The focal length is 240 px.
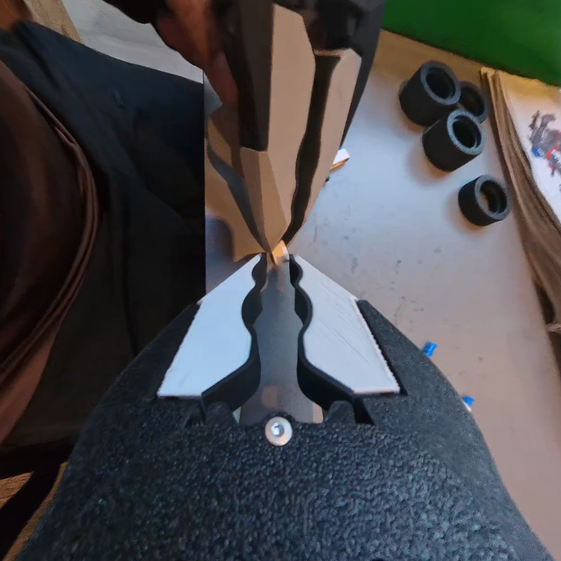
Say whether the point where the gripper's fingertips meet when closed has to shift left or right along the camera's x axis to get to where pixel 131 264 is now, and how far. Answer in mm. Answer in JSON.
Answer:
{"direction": "left", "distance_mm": 137}

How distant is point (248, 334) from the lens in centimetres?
8.1

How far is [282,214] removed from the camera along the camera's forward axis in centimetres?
12.4

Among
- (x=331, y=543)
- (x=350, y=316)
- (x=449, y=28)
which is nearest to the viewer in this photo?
(x=331, y=543)

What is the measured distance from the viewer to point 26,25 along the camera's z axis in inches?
9.18

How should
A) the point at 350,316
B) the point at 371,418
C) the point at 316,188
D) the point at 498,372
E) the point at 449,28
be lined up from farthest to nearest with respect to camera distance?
1. the point at 449,28
2. the point at 498,372
3. the point at 316,188
4. the point at 350,316
5. the point at 371,418

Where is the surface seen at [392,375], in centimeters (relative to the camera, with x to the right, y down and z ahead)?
(3.2, 2.8, 6.8)

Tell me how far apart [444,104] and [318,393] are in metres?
0.248

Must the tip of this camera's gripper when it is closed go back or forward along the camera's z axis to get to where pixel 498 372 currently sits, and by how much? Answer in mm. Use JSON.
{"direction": "forward", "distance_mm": 39}

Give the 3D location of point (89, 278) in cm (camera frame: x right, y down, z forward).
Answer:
(-16.3, -0.2, 20.1)

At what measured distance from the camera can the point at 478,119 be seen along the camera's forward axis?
0.212 metres

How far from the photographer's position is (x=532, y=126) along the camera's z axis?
232mm

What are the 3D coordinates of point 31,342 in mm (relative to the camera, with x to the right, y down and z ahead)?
(-186, 47, 176)

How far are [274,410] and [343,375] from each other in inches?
3.72

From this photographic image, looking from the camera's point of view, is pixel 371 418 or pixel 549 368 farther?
pixel 549 368

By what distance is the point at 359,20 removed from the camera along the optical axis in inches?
4.02

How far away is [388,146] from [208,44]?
15.9 cm

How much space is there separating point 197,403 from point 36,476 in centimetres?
43.2

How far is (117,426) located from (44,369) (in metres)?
0.196

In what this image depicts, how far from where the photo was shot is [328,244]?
17.2 centimetres

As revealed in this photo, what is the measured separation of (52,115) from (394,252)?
0.319 metres

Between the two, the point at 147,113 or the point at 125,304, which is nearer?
the point at 125,304

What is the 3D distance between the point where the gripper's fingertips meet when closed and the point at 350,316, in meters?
0.074

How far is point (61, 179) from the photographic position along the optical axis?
0.177 meters

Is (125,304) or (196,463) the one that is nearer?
(196,463)

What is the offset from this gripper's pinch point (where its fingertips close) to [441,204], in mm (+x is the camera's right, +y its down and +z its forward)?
(140, -52, 52)

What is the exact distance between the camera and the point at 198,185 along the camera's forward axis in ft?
0.895
